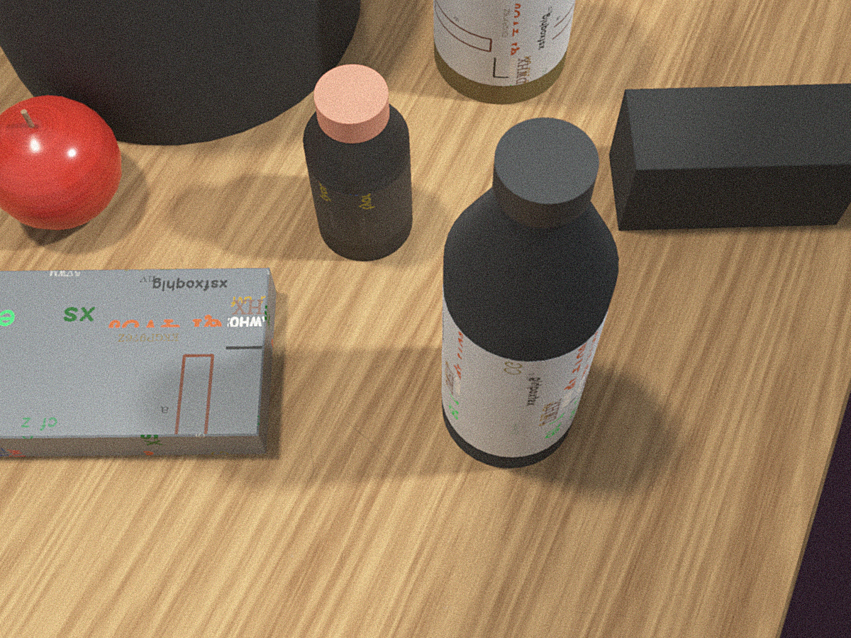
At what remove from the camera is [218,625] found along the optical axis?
429 mm

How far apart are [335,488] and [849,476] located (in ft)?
2.304

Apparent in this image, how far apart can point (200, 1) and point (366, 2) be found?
146mm

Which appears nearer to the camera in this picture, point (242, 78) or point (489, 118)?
point (242, 78)

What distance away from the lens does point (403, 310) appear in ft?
1.616

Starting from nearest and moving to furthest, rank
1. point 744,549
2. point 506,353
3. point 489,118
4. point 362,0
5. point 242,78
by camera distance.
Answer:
point 506,353, point 744,549, point 242,78, point 489,118, point 362,0

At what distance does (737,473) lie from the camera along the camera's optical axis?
1.495ft

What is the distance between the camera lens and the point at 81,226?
51.5cm

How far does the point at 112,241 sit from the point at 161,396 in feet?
0.334

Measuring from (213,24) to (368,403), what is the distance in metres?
0.180

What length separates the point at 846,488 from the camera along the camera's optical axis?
3.250 ft

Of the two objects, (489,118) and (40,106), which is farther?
(489,118)

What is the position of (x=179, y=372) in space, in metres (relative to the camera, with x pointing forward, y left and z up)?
(0.453, 0.105, -0.023)

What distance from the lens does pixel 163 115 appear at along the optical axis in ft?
1.681

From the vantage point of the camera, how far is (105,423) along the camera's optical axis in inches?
17.45

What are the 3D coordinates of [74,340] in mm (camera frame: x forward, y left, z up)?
(461, 152, -9)

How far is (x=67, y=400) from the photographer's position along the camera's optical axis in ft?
1.470
